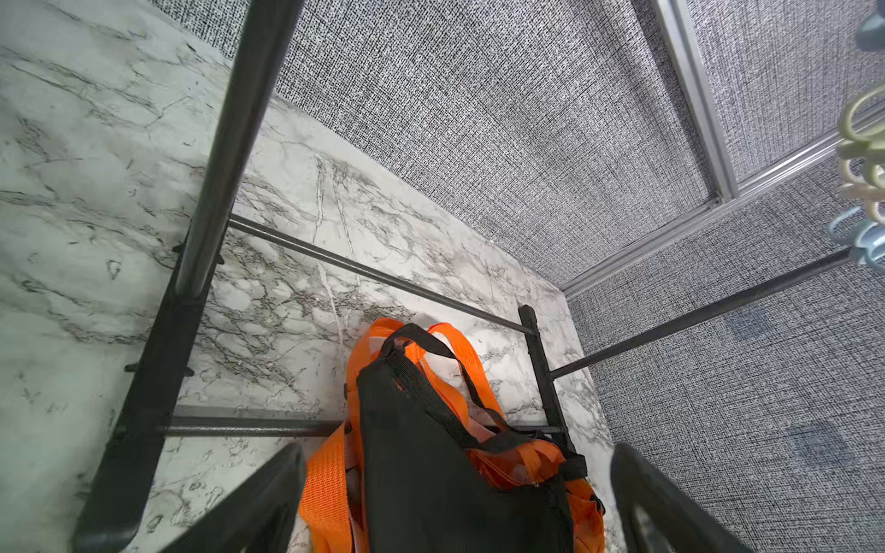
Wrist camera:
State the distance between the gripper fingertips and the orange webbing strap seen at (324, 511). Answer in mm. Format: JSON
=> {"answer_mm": 193}
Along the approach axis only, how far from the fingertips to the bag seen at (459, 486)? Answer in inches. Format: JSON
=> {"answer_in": 4.1}
